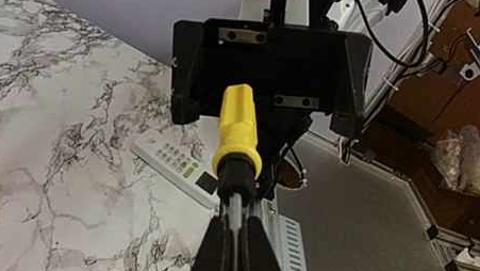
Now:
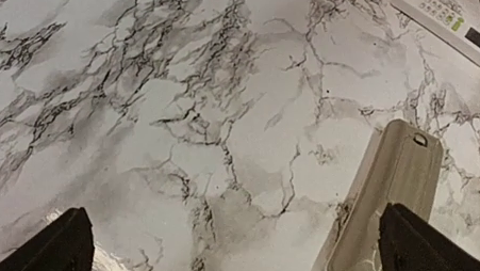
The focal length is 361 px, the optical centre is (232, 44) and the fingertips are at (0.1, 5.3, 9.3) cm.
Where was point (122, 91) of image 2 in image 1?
out of view
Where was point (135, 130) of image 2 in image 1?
out of view
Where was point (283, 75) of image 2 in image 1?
[20, 227]
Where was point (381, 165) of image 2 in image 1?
out of view
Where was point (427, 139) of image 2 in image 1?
out of view
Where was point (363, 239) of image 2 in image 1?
out of view
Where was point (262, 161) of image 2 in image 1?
out of view
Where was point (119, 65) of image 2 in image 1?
out of view
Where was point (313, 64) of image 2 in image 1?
[46, 216]
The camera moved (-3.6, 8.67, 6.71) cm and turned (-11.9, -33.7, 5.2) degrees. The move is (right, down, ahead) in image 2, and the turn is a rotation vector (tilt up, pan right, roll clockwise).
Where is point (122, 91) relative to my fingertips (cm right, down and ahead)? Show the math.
In image 1: out of view, so can't triangulate
Estimated depth ≈ 24.9 cm
Right of the camera ≈ -7.8 cm
Down from the camera ≈ 3.4 cm
From the fingertips = (right, down, depth) − fingertips = (-7.8, 3.4, 24.9) − (0.1, 5.3, 9.3) = (-7.9, -1.9, 15.6) cm
Would the fingertips close on that exact spot? no
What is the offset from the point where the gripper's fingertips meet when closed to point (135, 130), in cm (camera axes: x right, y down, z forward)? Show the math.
In image 1: out of view, so can't triangulate
Estimated depth ≈ 22.5 cm
Right of the camera ≈ -6.3 cm
Down from the camera ≈ 5.6 cm
From the fingertips = (right, down, depth) − fingertips = (-6.3, 5.6, 22.5) − (0.1, 5.3, 9.3) = (-6.4, 0.3, 13.2) cm
Would the fingertips close on that exact spot? no
